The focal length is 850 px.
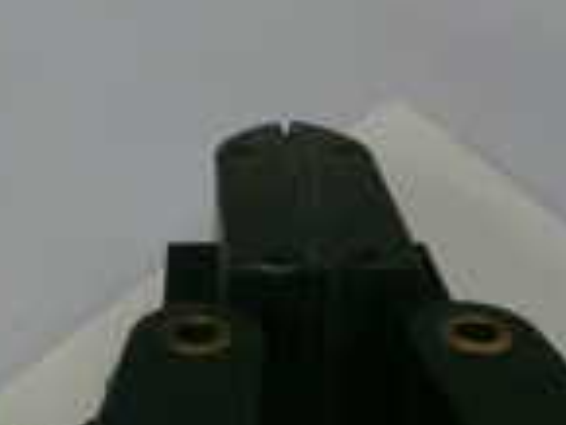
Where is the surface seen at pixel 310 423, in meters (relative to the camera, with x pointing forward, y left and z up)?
(0.081, -0.002, -0.019)

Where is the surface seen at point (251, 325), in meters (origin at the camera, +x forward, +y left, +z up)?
(0.074, 0.003, -0.010)

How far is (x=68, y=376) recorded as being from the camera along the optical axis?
0.092 meters

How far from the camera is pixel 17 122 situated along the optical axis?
0.159m

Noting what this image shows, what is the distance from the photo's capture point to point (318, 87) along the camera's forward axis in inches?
6.55

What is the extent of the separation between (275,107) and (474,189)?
0.051 m

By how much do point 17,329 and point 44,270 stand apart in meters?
0.011

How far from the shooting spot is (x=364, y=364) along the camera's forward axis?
0.081 metres

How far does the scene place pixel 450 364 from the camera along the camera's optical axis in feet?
0.231

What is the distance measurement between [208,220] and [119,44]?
47mm

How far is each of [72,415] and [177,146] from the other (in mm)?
79

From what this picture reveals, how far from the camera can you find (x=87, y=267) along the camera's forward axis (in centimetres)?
14.3

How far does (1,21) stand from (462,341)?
13.5cm

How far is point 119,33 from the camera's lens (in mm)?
173

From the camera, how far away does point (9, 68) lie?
16.7 cm

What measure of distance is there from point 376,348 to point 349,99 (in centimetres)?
9.1

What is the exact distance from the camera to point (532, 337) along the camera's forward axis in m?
0.074

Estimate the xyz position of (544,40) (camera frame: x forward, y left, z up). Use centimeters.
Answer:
(17.5, -5.3, 3.5)
